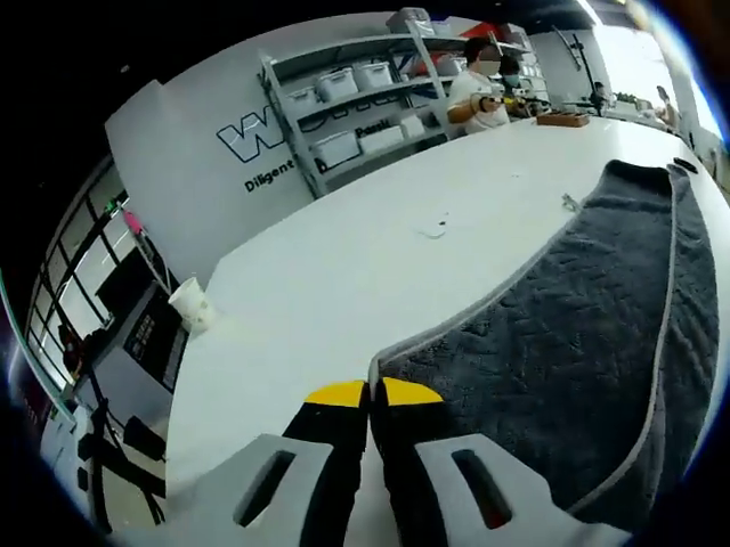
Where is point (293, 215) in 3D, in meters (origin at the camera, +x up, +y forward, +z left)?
(0.197, 0.794, 0.262)

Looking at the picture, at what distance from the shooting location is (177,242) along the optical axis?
184.4 centimetres

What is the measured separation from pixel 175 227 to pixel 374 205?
233.3 centimetres

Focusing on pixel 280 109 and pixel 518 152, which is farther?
pixel 280 109

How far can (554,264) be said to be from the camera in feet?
0.585

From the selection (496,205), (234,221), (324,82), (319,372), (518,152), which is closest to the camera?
(319,372)

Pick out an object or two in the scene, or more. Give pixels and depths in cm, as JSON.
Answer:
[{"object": "paper cup", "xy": [189, 305], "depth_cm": 33.1}, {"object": "grey towel", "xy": [570, 331], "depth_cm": 12.4}, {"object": "white worktop", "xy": [342, 274], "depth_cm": 33.1}]

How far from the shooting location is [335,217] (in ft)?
1.865

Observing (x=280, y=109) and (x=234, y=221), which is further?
(x=234, y=221)

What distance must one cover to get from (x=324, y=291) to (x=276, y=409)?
0.548ft

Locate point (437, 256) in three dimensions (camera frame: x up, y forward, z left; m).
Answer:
(0.019, 0.279, -0.081)

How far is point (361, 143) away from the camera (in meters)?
2.003

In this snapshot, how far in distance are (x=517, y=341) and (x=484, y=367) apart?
0.033m

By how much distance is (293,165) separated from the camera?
2225 mm

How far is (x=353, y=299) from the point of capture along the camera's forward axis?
277 millimetres

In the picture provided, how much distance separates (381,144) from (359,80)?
67.8 cm

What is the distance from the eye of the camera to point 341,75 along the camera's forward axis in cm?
147.1

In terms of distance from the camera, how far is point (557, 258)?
0.604 ft
